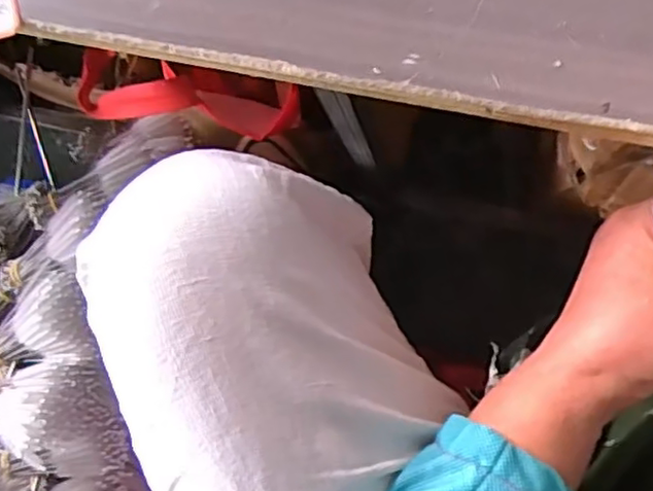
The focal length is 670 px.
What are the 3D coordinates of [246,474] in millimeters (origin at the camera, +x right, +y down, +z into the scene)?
(-32, 92, 268)

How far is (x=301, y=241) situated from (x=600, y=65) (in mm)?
138

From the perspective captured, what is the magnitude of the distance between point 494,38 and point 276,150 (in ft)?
1.36

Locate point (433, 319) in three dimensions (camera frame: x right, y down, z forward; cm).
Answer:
(13.8, 9.7, 88.0)

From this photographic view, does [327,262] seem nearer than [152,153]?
Yes

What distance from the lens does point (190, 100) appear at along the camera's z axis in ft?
1.94

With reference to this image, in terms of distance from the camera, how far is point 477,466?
0.878 ft

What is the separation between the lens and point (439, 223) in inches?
34.74

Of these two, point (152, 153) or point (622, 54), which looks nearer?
point (622, 54)

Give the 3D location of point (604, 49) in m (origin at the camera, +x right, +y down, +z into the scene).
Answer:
(0.109, -0.077, 0.269)

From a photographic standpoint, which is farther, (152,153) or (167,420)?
(152,153)

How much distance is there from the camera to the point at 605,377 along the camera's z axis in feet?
0.91

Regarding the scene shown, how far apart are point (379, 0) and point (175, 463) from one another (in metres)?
0.21

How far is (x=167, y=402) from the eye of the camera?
266 millimetres

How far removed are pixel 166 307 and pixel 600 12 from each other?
206 mm

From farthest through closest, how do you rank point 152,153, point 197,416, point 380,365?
point 152,153
point 380,365
point 197,416

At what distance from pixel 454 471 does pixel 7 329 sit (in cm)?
45.8

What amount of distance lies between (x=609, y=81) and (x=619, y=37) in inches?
0.70

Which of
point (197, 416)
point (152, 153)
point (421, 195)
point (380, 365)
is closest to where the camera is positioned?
point (197, 416)

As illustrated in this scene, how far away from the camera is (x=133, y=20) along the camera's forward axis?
0.30 meters

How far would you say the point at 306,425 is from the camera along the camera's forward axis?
26.8 centimetres

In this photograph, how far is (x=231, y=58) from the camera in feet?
0.95

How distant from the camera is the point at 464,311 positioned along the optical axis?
0.90 m
